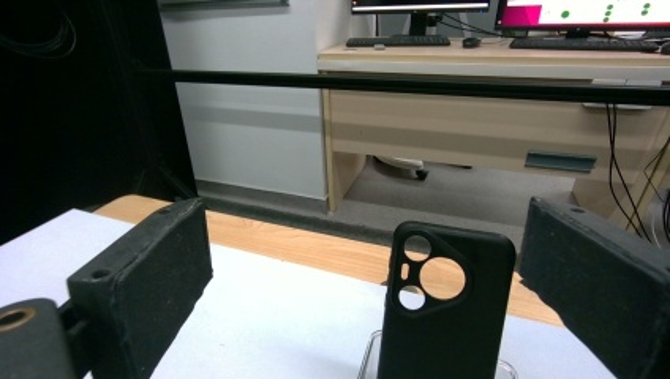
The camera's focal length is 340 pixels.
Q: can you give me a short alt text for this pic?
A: a robot gripper's two dark jaws open around a black phone case standing on a white-topped table in an office.
Q: Let me know the depth of the phone case at (446, 316). Use cm. Reply in plain English.
A: The scene depth at the phone case at (446, 316) is 23 cm.
Q: How far is the wooden desk at (508, 128) from the phone case at (446, 316)? Use cm. Reply in plain English.
A: Taking depth into account, the wooden desk at (508, 128) and the phone case at (446, 316) are 119 cm apart.
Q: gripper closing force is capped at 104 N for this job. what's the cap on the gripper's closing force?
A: it's capped at 104 N.
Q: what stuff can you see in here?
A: there's a phone case, two gripper jaws, a table, a desk with monitors and keyboards, a mouse and some hanging cables.
Q: Does point (351, 138) lie beyond 60 cm of the camera?
A: Yes
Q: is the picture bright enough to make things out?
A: yes, the room is lit well enough to see things clearly, though the left side is very dark.
Q: Check whether the distance from the camera to the wooden desk at (508, 128) exceeds 300 cm.
A: No
